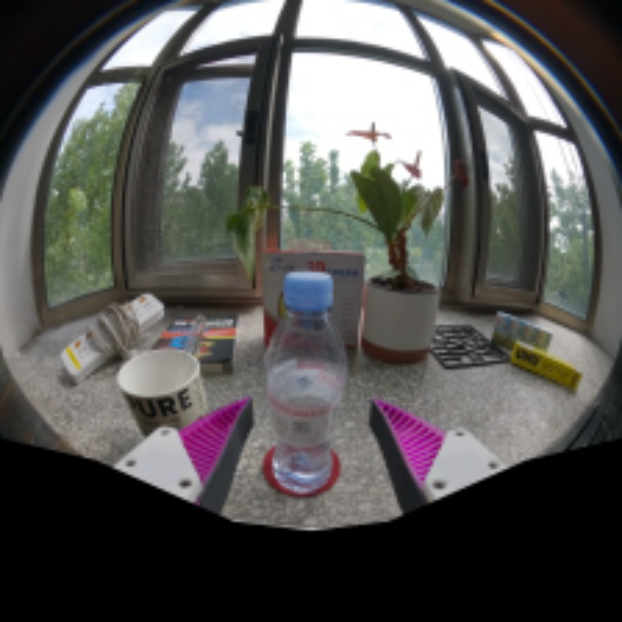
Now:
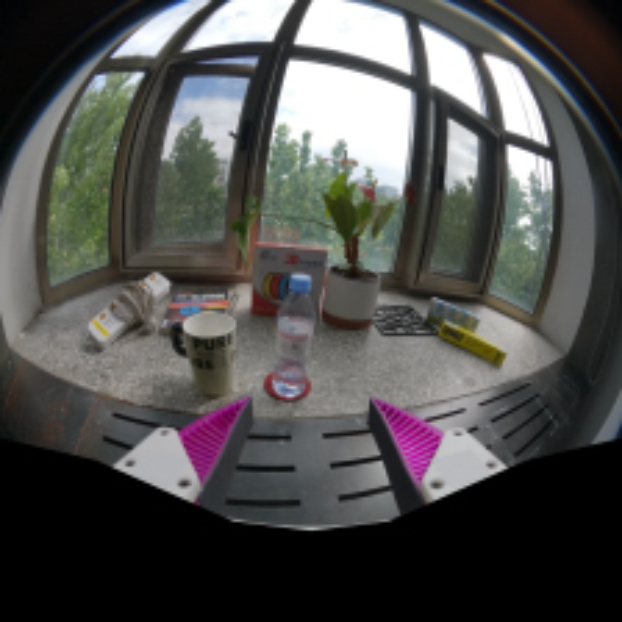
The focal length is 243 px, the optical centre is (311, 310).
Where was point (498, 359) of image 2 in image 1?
[574, 383]
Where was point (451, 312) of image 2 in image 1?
[520, 328]
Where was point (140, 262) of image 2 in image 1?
[143, 282]
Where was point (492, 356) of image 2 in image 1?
[569, 381]
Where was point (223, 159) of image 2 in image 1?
[230, 161]
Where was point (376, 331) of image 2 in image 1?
[436, 365]
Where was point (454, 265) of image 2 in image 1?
[506, 272]
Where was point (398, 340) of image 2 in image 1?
[465, 374]
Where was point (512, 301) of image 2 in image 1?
[566, 308]
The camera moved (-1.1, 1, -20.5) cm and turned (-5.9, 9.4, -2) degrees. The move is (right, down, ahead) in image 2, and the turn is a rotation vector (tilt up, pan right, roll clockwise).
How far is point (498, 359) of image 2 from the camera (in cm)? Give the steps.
Match in image 1: (574, 383)
Lens distortion: too large to triangulate
Depth ≈ 58.4 cm
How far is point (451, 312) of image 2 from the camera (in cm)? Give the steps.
Match in image 1: (520, 328)
Lens distortion: too large to triangulate
Depth ≈ 76.7 cm
